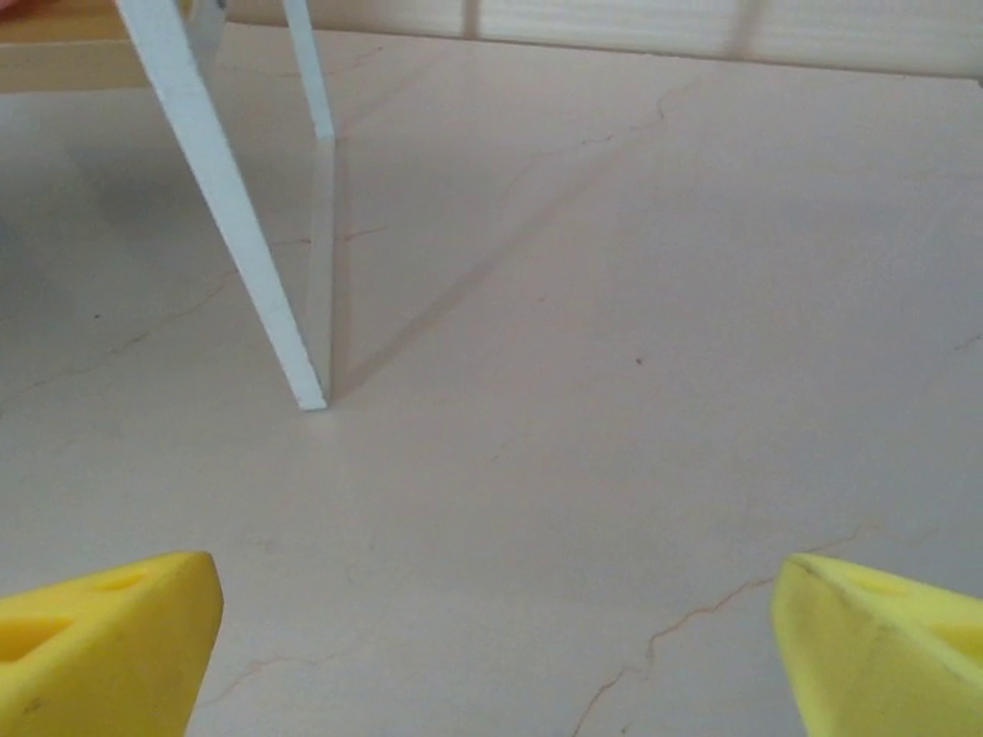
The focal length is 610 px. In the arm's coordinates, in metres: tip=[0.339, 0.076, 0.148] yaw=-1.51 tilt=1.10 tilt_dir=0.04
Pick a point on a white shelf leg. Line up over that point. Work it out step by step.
White shelf leg: pixel (232, 231)
Where the gripper would land: (479, 703)
Offset right in the image ≈ -0.077 m
Offset up in the image ≈ 0.108 m
Image right, in the arm's axes = (cos(yaw), sin(yaw)) = (cos(-1.51), sin(-1.51)) = (0.061, -0.998)
Image up, in the arm's axes = (-sin(yaw), cos(yaw)) = (0.998, 0.061)
Move = offset right * image right + offset up * image up = -0.077 * (0.061, -0.998) + 0.108 * (0.998, 0.061) = (0.103, 0.083) m
New position = tip + move = (0.339, 0.076) + (0.103, 0.083) = (0.442, 0.159) m
Distance to move = sqrt(0.103^2 + 0.083^2) = 0.132 m
Lined up already (within 0.02 m)? 0.132 >= 0.02, so no
